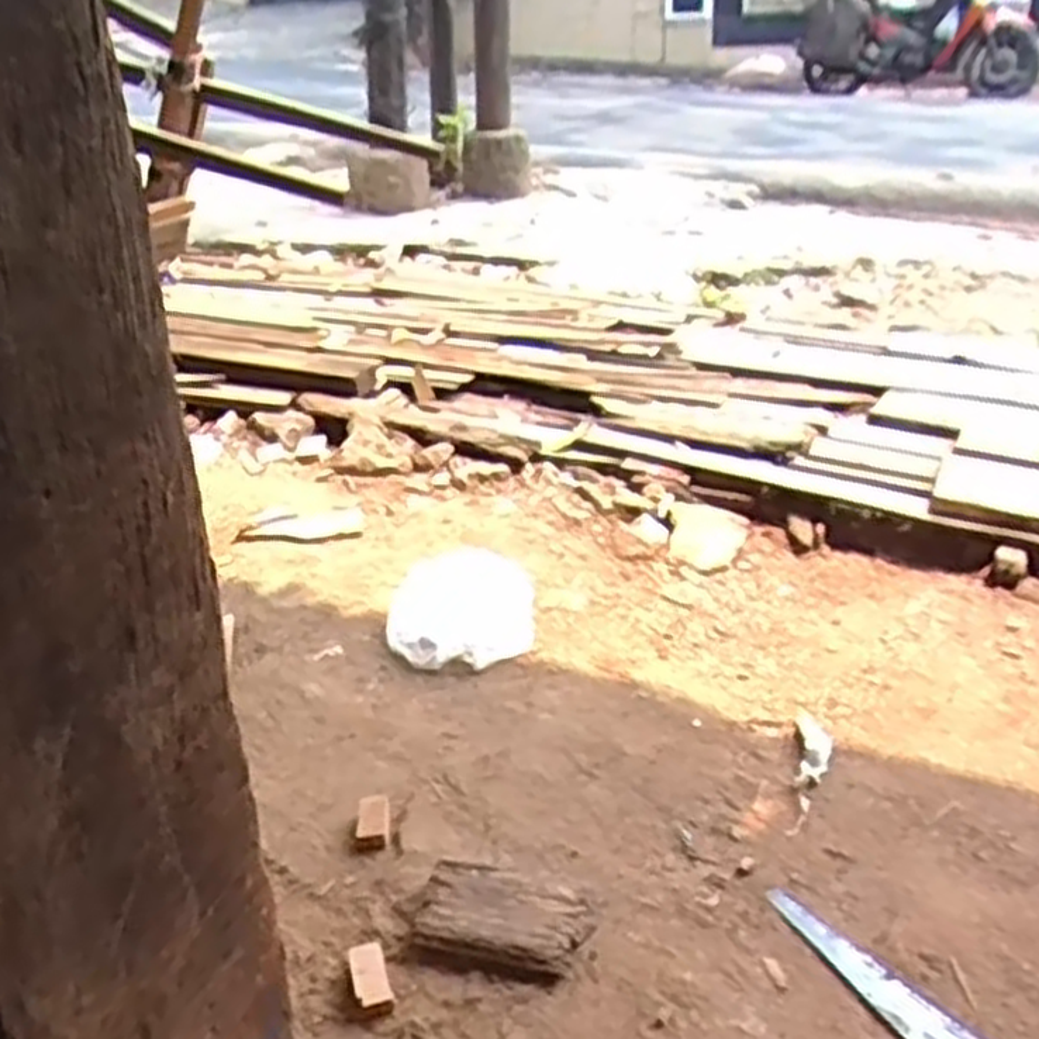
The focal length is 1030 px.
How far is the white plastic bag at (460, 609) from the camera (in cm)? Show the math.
Opposite edges: (387, 610), (534, 610)
Actual size ≈ 20.6 cm
Size in pixels = 534 - 387 = 147 px
Depth = focal length * actual size / size in pixels = 1030 * 20.6 / 147 = 144.3 cm
